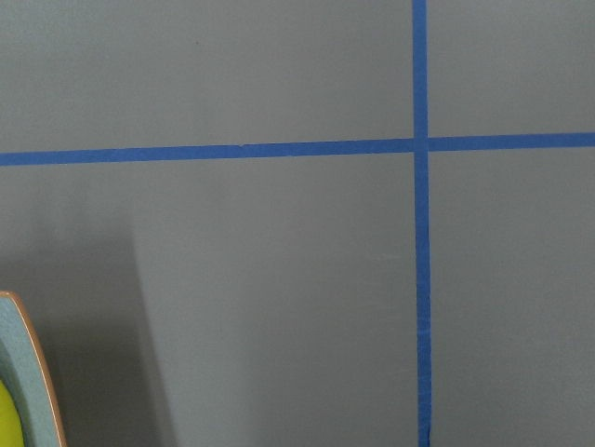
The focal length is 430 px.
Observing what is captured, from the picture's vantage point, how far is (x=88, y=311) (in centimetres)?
33.9

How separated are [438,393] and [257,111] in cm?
25.0

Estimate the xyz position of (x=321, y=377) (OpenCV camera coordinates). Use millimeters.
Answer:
(18, 115, 327)

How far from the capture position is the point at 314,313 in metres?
0.326

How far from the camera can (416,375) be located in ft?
1.056

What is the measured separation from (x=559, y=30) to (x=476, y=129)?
0.091 m

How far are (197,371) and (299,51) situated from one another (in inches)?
10.02

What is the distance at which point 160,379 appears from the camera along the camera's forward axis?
0.337 metres

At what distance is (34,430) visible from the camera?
29.5 cm

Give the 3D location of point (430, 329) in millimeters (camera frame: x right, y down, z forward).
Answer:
(99, 77, 320)

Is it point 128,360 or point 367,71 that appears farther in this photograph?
point 128,360

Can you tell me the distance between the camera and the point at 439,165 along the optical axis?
316mm

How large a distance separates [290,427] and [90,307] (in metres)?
0.182

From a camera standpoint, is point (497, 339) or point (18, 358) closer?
point (18, 358)

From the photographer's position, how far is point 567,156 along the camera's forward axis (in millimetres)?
309

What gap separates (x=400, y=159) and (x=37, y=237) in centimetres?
28.8

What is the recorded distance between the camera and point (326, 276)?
1.065 ft

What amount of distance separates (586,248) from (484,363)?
0.364ft

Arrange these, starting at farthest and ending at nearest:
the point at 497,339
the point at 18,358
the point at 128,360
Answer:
the point at 128,360
the point at 497,339
the point at 18,358

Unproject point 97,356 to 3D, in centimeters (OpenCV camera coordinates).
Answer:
(-15.8, 10.3, 34.0)

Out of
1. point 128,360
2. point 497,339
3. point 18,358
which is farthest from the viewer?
point 128,360

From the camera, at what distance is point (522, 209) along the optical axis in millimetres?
313
